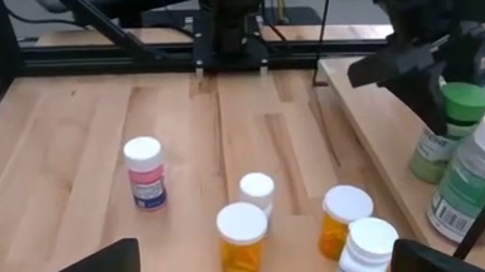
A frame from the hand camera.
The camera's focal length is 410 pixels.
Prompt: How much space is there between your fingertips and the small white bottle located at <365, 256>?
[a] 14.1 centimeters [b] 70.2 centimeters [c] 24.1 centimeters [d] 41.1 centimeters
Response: c

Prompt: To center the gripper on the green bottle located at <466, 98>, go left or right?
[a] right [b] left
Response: a

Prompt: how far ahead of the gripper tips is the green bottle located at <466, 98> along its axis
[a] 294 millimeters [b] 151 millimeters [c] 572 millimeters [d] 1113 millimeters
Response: a

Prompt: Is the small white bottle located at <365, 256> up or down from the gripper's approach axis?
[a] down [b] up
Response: a

